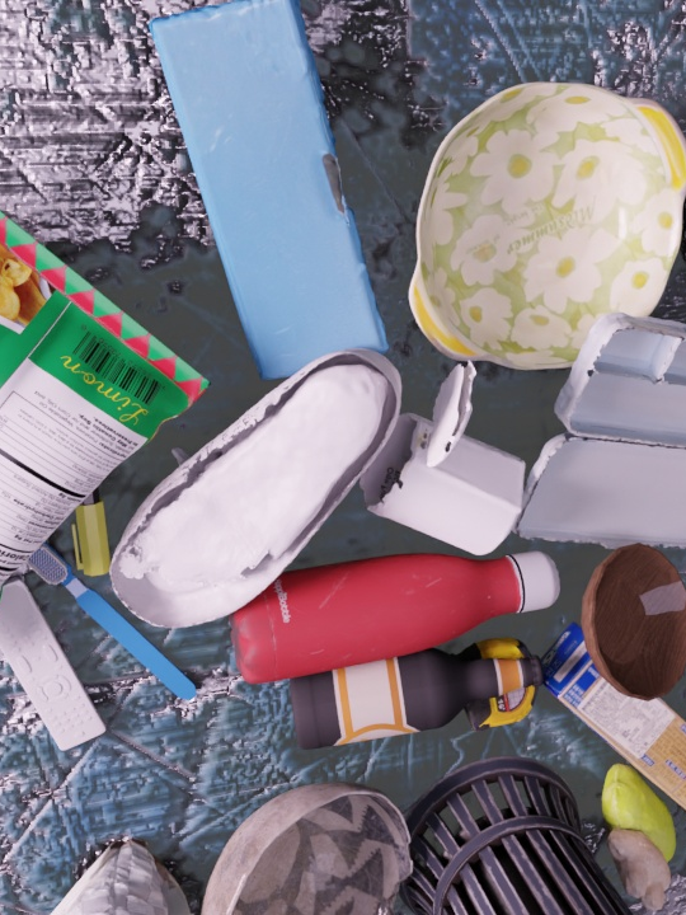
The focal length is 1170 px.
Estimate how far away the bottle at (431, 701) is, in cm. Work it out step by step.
Edge pixels: (292, 712), (542, 677)
True size across the view ≈ 18.3 cm
Size in the image = √((542 − 292)² + (712 − 677)²) = 252 px
Distance from the camera = focal length × true size ÷ size in the image = 1170 × 18.3 ÷ 252 = 85.0 cm
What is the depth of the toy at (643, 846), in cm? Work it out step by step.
Edge pixels: (629, 766), (654, 911)
True size across the view ≈ 12.1 cm
Size in the image = √((654 − 629)² + (911 − 766)²) = 147 px
Distance from the camera = focal length × true size ÷ size in the image = 1170 × 12.1 ÷ 147 = 96.3 cm
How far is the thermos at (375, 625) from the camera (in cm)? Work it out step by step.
Edge pixels: (231, 638), (558, 571)
True size across the view ≈ 23.9 cm
Size in the image = √((558 − 231)² + (638 − 571)²) = 334 px
Distance from the camera = focal length × true size ÷ size in the image = 1170 × 23.9 ÷ 334 = 83.7 cm
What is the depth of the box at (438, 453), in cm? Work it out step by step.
Edge pixels: (473, 365), (372, 513)
True size across the view ≈ 12.1 cm
Size in the image = √((473 − 372)² + (513 − 365)²) = 179 px
Distance from the camera = focal length × true size ÷ size in the image = 1170 × 12.1 ÷ 179 = 79.1 cm
